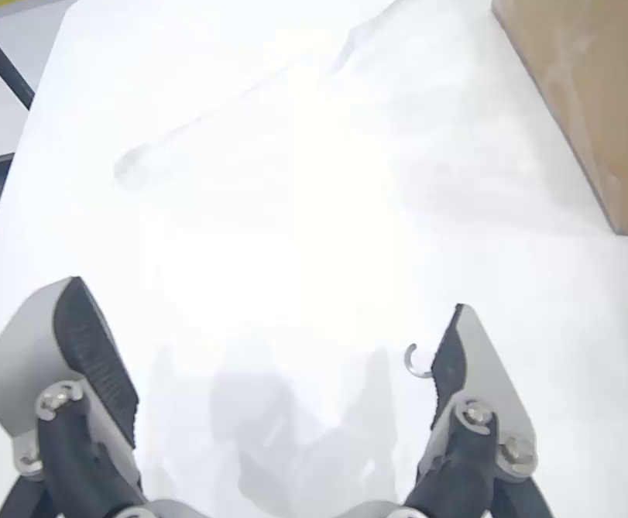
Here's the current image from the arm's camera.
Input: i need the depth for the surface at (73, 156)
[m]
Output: ~0.273 meters
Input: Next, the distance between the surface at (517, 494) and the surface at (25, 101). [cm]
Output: ~69.6 centimeters
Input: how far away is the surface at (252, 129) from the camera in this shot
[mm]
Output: ~279 millimeters
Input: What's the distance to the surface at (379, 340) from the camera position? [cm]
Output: ~19.7 centimeters
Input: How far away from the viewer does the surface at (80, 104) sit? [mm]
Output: ~302 millimeters
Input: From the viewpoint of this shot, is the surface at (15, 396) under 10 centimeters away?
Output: yes
